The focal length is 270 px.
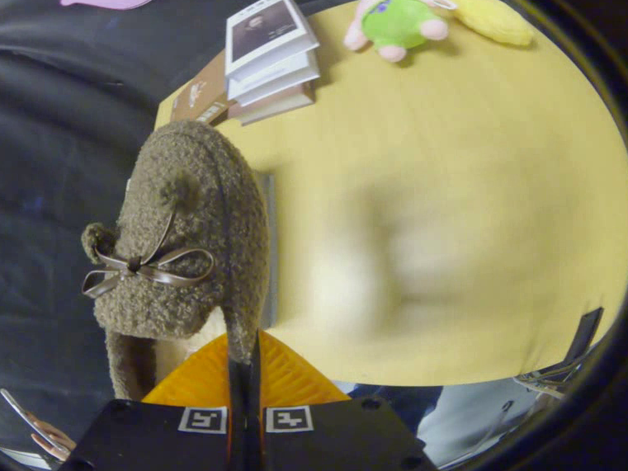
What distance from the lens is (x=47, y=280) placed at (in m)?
0.51

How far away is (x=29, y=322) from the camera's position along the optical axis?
0.42 metres

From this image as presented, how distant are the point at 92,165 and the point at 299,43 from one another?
82.3 cm

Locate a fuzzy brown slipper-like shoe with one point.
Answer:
[184, 236]

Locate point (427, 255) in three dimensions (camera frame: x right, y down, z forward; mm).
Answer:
(141, 27, 312)

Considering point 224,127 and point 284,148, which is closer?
point 284,148

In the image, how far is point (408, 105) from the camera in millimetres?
336

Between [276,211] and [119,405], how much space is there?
0.40 m

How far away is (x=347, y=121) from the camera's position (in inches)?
15.13

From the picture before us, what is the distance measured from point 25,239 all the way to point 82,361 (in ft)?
1.67

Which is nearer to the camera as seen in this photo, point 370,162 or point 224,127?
point 370,162

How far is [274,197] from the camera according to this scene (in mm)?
435

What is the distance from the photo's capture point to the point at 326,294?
1.217 ft

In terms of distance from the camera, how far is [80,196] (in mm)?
635

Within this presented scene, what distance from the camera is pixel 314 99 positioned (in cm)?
41.4

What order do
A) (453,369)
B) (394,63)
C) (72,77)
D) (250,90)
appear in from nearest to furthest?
(453,369), (394,63), (250,90), (72,77)

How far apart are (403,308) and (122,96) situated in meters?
1.18

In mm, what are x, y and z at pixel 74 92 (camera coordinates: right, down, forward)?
(-802, -604, 538)

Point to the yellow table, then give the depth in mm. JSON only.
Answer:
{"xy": [457, 171], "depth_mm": 301}
